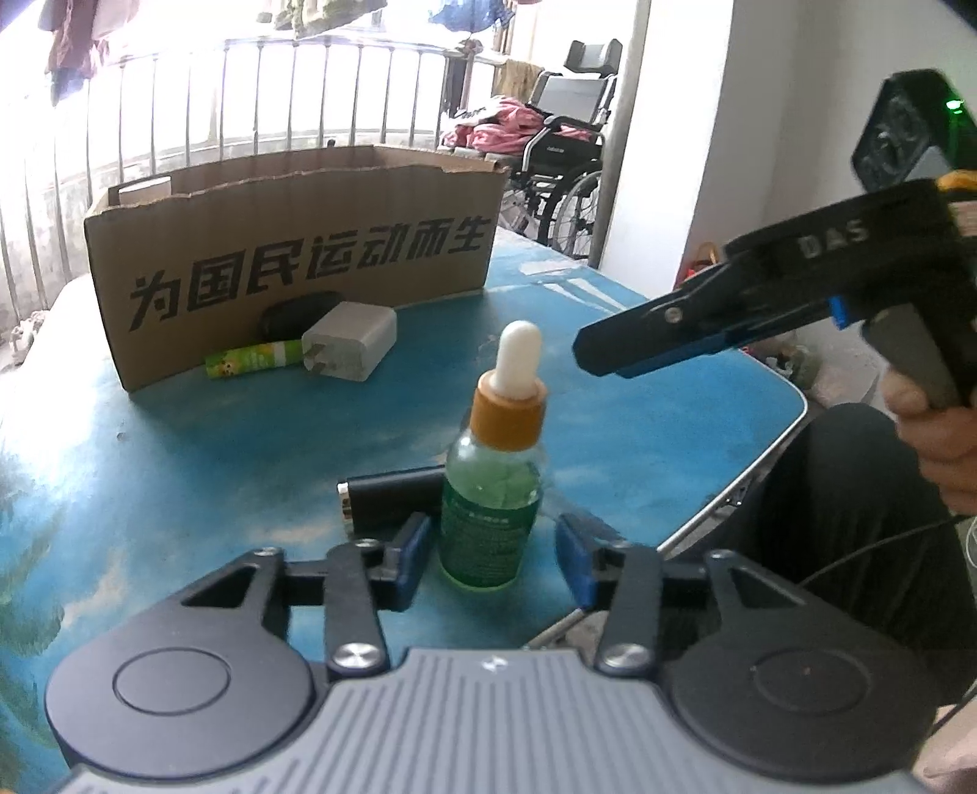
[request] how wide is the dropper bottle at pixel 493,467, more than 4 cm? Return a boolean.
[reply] false
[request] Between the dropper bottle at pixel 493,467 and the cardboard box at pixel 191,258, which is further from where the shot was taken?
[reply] the cardboard box
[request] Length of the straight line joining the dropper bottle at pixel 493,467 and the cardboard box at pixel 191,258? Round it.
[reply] 22 cm
